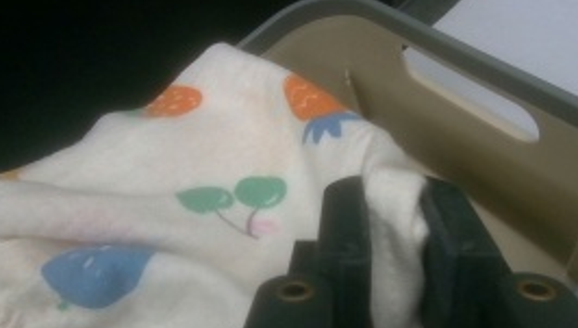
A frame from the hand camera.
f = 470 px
What depth does the camera see pixel 524,196 at?
Answer: approx. 21 cm
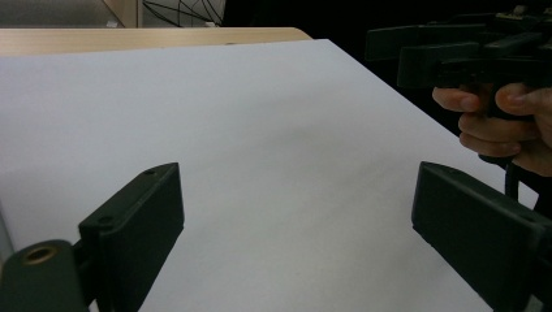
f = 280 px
What depth does the camera see pixel 527,118 at?
Answer: approx. 21 cm
